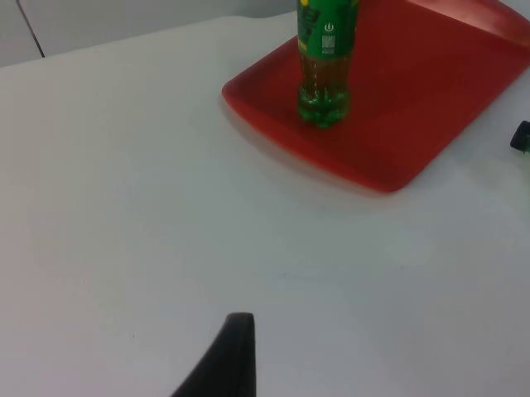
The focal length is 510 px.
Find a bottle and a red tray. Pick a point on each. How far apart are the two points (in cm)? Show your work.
Bottle: pixel (326, 21), depth: about 46.7 cm
Red tray: pixel (433, 62), depth: about 64.4 cm
Offset across the image: about 15.5 cm
Depth offset = 64.4 - 46.7 = 17.7 cm
Distance = sqrt(offset across the image^2 + depth offset^2) = sqrt(15.5^2 + 17.7^2) = 23.5 cm
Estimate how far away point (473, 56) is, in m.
0.65
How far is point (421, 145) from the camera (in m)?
0.55
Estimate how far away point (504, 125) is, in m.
0.57
